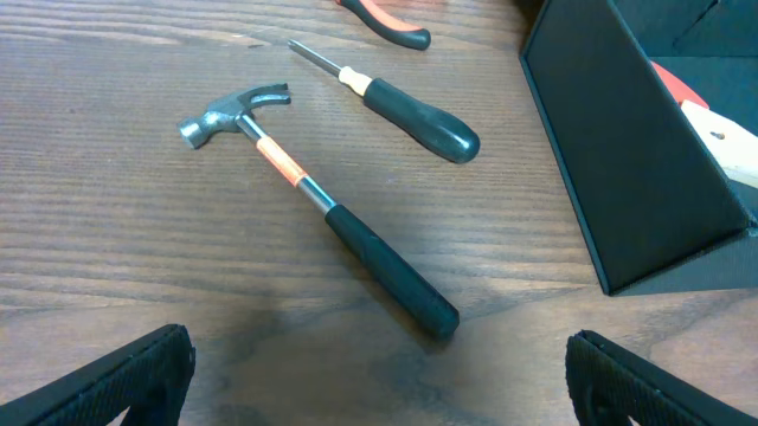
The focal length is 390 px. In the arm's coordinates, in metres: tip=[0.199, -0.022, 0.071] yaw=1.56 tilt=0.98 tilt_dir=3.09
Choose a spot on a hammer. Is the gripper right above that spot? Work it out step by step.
Hammer: at (227, 117)
Spot straight below the gripper: (365, 385)
Gap right in the image ≈ -0.083 m
Gap up in the image ≈ 0.136 m
Image right, in the arm's axes = (cos(yaw), sin(yaw)) = (cos(1.56), sin(1.56)) = (0.011, 1.000)
Image up, in the arm's axes = (-sin(yaw), cos(yaw)) = (-1.000, 0.011)
Move = gap right · image right + gap up · image up = -0.083 · (0.011, 1.000) + 0.136 · (-1.000, 0.011) = (-0.137, -0.082) m
Goal = tip + move = (0.199, -0.022) + (-0.137, -0.082) = (0.062, -0.104) m
Length of the move = √((-0.137)² + (-0.082)²) = 0.160 m
Lined up (within 0.02 m)? 0.160 ≥ 0.02, so no
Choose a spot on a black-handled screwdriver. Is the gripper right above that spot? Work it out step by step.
Black-handled screwdriver: at (435, 128)
Spot straight below the gripper: (365, 385)
Gap right in the image ≈ 0.034 m
Gap up in the image ≈ 0.133 m
Image right, in the arm's axes = (cos(yaw), sin(yaw)) = (cos(1.56), sin(1.56)) = (0.011, 1.000)
Image up, in the arm's axes = (-sin(yaw), cos(yaw)) = (-1.000, 0.011)
Move = gap right · image right + gap up · image up = 0.034 · (0.011, 1.000) + 0.133 · (-1.000, 0.011) = (-0.133, 0.035) m
Goal = tip + move = (0.199, -0.022) + (-0.133, 0.035) = (0.066, 0.013) m
Length of the move = √((-0.133)² + 0.035²) = 0.138 m
Lined up (within 0.02 m)? 0.138 ≥ 0.02, so no
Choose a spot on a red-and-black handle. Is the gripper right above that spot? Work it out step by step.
Red-and-black handle: at (406, 34)
Spot straight below the gripper: (365, 385)
Gap right in the image ≈ 0.021 m
Gap up in the image ≈ 0.221 m
Image right, in the arm's axes = (cos(yaw), sin(yaw)) = (cos(1.56), sin(1.56)) = (0.011, 1.000)
Image up, in the arm's axes = (-sin(yaw), cos(yaw)) = (-1.000, 0.011)
Move = gap right · image right + gap up · image up = 0.021 · (0.011, 1.000) + 0.221 · (-1.000, 0.011) = (-0.221, 0.023) m
Goal = tip + move = (0.199, -0.022) + (-0.221, 0.023) = (-0.022, 0.001) m
Length of the move = √((-0.221)² + 0.023²) = 0.222 m
Lined up (within 0.02 m)? 0.222 ≥ 0.02, so no
